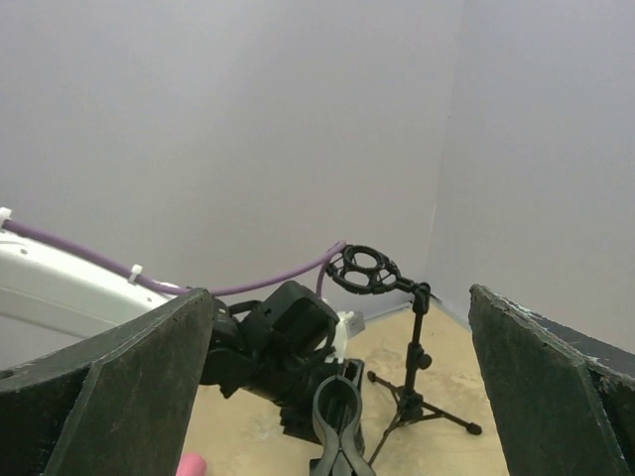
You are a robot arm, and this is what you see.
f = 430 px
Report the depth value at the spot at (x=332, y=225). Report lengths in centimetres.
81.8 centimetres
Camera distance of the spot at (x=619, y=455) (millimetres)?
68 millimetres
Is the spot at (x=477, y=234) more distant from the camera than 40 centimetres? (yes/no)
yes
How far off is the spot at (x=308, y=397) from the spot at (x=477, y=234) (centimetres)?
51.5 centimetres
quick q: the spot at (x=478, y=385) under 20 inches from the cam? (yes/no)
no
